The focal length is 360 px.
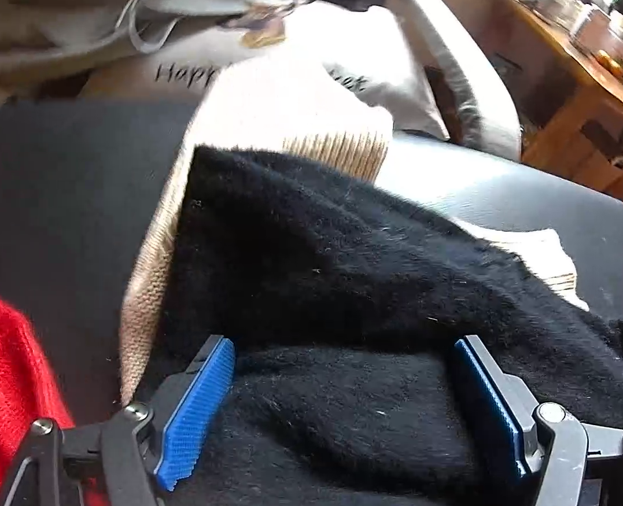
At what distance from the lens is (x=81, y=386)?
0.423ft

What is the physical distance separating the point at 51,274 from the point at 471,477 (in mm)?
196

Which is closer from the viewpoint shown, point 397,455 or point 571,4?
point 397,455

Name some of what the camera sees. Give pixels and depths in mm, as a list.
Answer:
- cluttered wooden side table (599, 92): 494 mm

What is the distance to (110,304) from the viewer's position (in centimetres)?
15.0

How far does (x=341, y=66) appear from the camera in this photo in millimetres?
439

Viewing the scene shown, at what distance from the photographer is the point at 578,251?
0.234m

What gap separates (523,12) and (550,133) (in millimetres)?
333

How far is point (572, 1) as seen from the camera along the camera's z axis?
54.5 cm

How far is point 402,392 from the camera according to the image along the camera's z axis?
0.315ft

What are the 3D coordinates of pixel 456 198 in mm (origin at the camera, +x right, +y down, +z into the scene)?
(99, -38, 229)

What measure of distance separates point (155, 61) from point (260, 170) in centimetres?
38.3

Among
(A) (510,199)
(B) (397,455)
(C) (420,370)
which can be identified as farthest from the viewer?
(A) (510,199)

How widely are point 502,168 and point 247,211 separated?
227 mm

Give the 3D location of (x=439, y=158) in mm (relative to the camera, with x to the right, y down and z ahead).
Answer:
(94, -69, 245)

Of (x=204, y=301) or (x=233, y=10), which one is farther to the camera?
(x=233, y=10)

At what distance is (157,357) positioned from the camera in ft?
0.403

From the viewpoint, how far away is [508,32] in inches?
31.80
